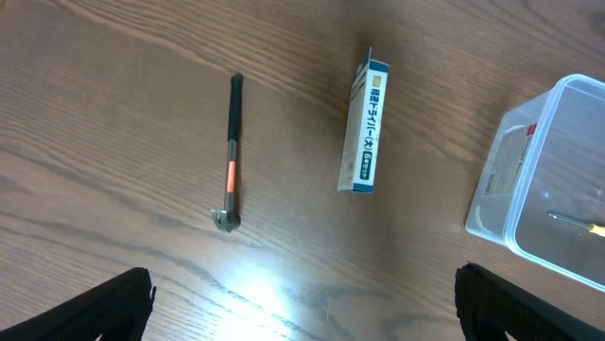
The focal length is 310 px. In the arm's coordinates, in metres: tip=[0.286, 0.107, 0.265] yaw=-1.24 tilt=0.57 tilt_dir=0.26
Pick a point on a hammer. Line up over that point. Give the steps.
Hammer: at (225, 221)
Spot straight below the gripper: (293, 224)
Error right in the picture ≈ -0.072 m
Error up in the picture ≈ 0.005 m
Picture right, in the arm's axes = (cos(yaw), sin(yaw)) = (cos(-1.24), sin(-1.24)) = (0.325, -0.946)
Picture up, in the arm's axes = (-sin(yaw), cos(yaw)) = (0.946, 0.325)
Move = error right × picture right + error up × picture up = -0.072 × (0.325, -0.946) + 0.005 × (0.946, 0.325) = (-0.019, 0.070) m
Goal = tip + move = (0.286, 0.107) + (-0.019, 0.070) = (0.267, 0.177) m
Length of the move = √((-0.019)² + 0.070²) = 0.073 m
Lined up before moving (within 0.02 m)? 0.073 ≥ 0.02, so no
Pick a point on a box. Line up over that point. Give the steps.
Box: at (366, 99)
Spot straight below the gripper: (293, 224)
Error right in the picture ≈ 0.070 m
Error up in the picture ≈ 0.127 m
Picture right, in the arm's axes = (cos(yaw), sin(yaw)) = (cos(-1.24), sin(-1.24)) = (0.325, -0.946)
Picture up, in the arm's axes = (-sin(yaw), cos(yaw)) = (0.946, 0.325)
Move = error right × picture right + error up × picture up = 0.070 × (0.325, -0.946) + 0.127 × (0.946, 0.325) = (0.143, -0.025) m
Goal = tip + move = (0.286, 0.107) + (0.143, -0.025) = (0.429, 0.082) m
Length of the move = √(0.143² + (-0.025)²) = 0.145 m
Lined up before moving (within 0.02 m)? 0.145 ≥ 0.02, so no
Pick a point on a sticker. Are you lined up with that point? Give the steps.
Sticker: at (515, 141)
Spot straight below the gripper: (293, 224)
Error right in the picture ≈ 0.243 m
Error up in the picture ≈ 0.093 m
Picture right, in the arm's axes = (cos(yaw), sin(yaw)) = (cos(-1.24), sin(-1.24)) = (0.325, -0.946)
Picture up, in the arm's axes = (-sin(yaw), cos(yaw)) = (0.946, 0.325)
Move = error right × picture right + error up × picture up = 0.243 × (0.325, -0.946) + 0.093 × (0.946, 0.325) = (0.167, -0.200) m
Goal = tip + move = (0.286, 0.107) + (0.167, -0.200) = (0.453, -0.093) m
Length of the move = √(0.167² + (-0.200)²) = 0.261 m
Lined up (within 0.02 m)? 0.261 ≥ 0.02, so no
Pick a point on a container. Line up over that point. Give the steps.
Container: at (543, 176)
Spot straight below the gripper: (293, 224)
Error right in the picture ≈ 0.314 m
Error up in the picture ≈ 0.059 m
Picture right, in the arm's axes = (cos(yaw), sin(yaw)) = (cos(-1.24), sin(-1.24)) = (0.325, -0.946)
Picture up, in the arm's axes = (-sin(yaw), cos(yaw)) = (0.946, 0.325)
Move = error right × picture right + error up × picture up = 0.314 × (0.325, -0.946) + 0.059 × (0.946, 0.325) = (0.158, -0.278) m
Goal = tip + move = (0.286, 0.107) + (0.158, -0.278) = (0.444, -0.171) m
Length of the move = √(0.158² + (-0.278)²) = 0.320 m
Lined up before moving (within 0.02 m)? 0.320 ≥ 0.02, so no
